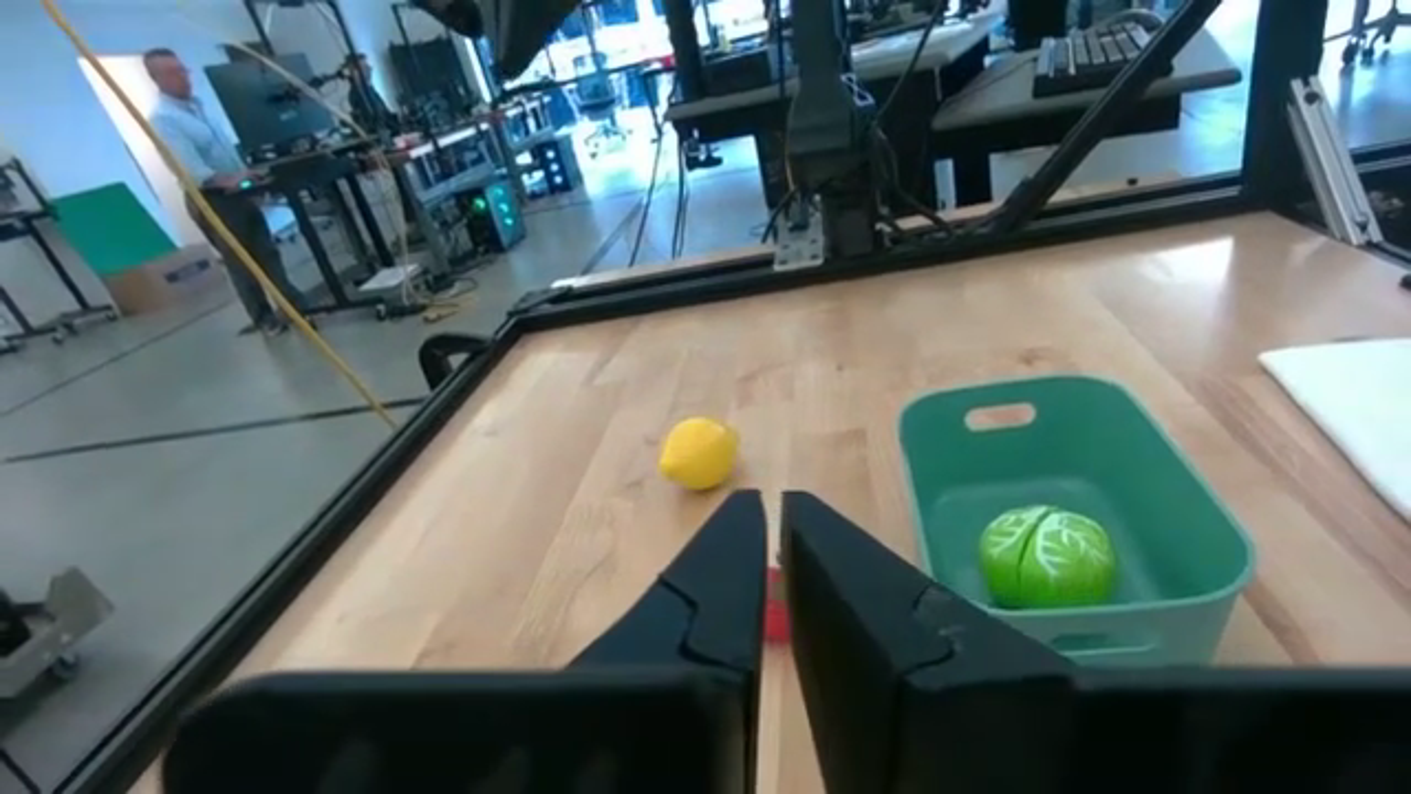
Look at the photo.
Could you tell me the width of the yellow lemon at pixel (702,442), in inches? -> 1.6 in
Depth reading at the yellow lemon at pixel (702,442), in inches? -> I'd estimate 16.2 in.
How far into the scene is the round light-green produce at pixel (1046,548), counting from the camera, in inches? -> Looks like 10.6 in.
